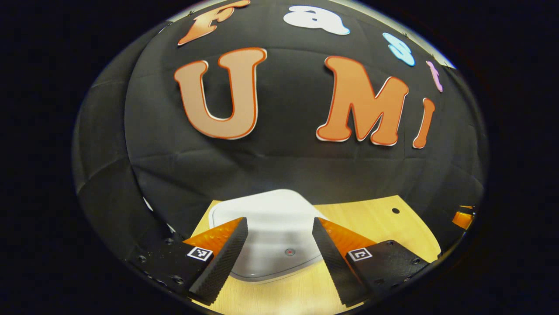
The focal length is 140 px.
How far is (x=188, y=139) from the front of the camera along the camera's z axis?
442mm

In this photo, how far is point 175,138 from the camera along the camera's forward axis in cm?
42.1

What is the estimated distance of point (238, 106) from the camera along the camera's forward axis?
359 mm

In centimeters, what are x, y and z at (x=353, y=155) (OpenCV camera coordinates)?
(28.2, -2.2, 47.9)

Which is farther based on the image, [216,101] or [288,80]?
[216,101]

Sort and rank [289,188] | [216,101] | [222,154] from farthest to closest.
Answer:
[289,188] → [222,154] → [216,101]

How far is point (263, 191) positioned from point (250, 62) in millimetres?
535

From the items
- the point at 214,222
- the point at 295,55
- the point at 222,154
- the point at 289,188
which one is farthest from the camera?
the point at 289,188

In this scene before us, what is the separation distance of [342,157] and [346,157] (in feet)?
0.051

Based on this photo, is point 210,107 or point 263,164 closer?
point 210,107

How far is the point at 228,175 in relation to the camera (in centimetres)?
54.1

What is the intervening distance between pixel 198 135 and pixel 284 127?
0.319 metres

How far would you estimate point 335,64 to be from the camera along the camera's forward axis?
0.972 feet

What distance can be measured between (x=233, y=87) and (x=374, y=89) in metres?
0.440

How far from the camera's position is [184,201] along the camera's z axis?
1.849 feet

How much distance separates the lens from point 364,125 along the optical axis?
40.1 centimetres

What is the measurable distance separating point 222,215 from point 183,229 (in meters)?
0.680

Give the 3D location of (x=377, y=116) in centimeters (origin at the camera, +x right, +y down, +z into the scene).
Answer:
(34.2, -17.3, 37.5)

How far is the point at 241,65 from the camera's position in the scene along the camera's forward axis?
0.907 feet

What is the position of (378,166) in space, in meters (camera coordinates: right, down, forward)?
(0.445, 0.030, 0.515)

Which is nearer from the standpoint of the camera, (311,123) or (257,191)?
(311,123)

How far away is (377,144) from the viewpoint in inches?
17.45

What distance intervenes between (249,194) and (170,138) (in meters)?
0.427
